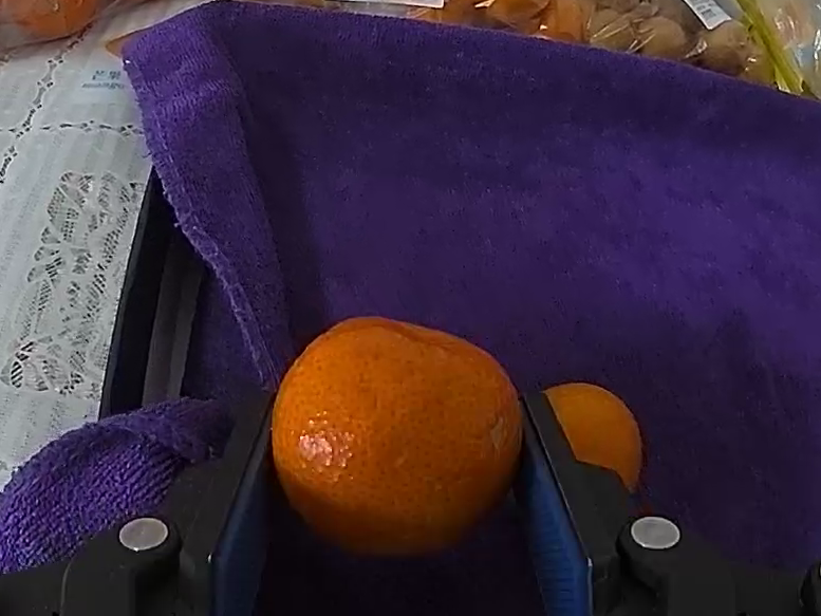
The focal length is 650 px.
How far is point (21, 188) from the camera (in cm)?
18.1
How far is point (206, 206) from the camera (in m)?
0.145
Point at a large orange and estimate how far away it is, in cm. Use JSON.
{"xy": [393, 418], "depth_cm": 9.2}
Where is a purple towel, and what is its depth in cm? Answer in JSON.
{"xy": [680, 238], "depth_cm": 21.6}
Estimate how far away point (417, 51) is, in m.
0.215
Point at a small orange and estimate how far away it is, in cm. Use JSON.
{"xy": [598, 424], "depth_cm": 13.1}
